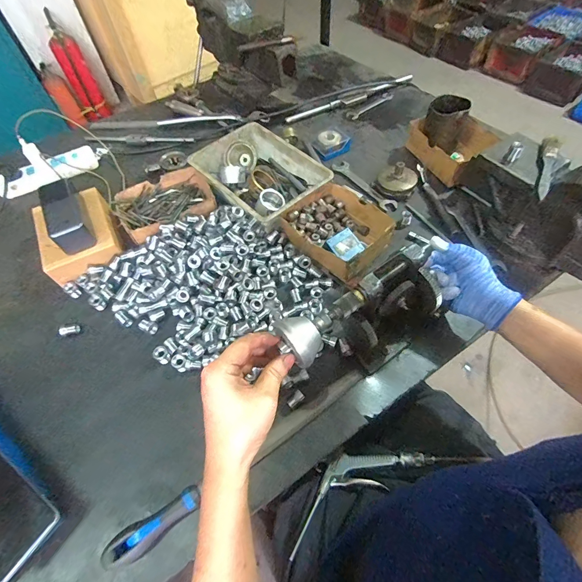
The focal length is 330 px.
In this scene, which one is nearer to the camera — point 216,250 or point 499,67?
point 216,250

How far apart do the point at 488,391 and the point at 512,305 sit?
738 millimetres

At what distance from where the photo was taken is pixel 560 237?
531mm

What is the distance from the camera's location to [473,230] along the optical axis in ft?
2.00

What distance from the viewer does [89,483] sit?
1.338 feet

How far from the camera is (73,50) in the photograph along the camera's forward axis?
5.667 feet

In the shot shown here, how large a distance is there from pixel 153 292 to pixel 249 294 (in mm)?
157

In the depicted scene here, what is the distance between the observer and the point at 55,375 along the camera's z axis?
0.49m

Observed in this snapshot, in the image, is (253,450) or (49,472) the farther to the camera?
(49,472)

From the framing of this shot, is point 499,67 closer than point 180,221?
No

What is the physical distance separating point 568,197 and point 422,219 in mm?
213

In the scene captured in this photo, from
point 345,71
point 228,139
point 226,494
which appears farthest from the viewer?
point 345,71

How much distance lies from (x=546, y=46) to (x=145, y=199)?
2.56 m

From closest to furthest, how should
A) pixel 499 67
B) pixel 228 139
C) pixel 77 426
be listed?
pixel 77 426, pixel 228 139, pixel 499 67

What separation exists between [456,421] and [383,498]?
17.5 cm

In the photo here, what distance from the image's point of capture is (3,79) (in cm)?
166.9

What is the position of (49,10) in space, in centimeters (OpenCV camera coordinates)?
(-116.8, -134.9, 161.8)

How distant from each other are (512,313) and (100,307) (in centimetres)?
61.6

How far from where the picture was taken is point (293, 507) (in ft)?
1.68

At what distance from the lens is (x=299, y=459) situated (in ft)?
1.38

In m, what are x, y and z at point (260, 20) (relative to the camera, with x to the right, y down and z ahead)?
(-0.078, -0.686, 0.859)

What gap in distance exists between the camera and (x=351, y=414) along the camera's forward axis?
0.44 meters

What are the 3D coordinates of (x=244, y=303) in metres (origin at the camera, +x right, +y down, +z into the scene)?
(-0.075, 0.020, 0.534)
